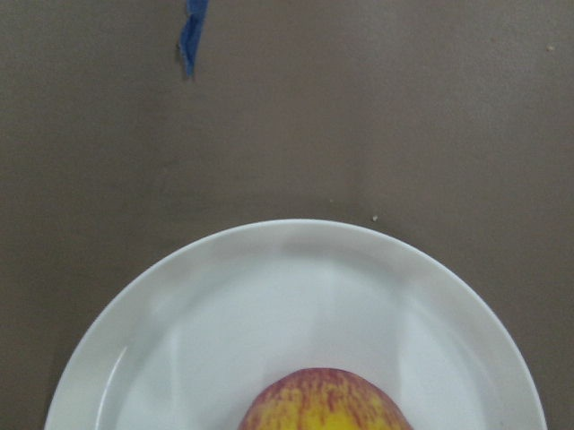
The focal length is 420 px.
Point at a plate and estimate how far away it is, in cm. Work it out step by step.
Location: (260, 302)
Edges: (92, 324), (501, 324)
Size in the image = 501 - 92 = 409 px
Real size ≈ 15.2 cm
Depth = focal length × real size / size in the image = 420 × 15.2 / 409 = 15.6 cm
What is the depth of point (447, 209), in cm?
18.0
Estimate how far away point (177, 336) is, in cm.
16.6
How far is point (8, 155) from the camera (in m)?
0.179
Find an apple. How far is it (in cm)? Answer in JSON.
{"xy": [311, 399], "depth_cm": 14.4}
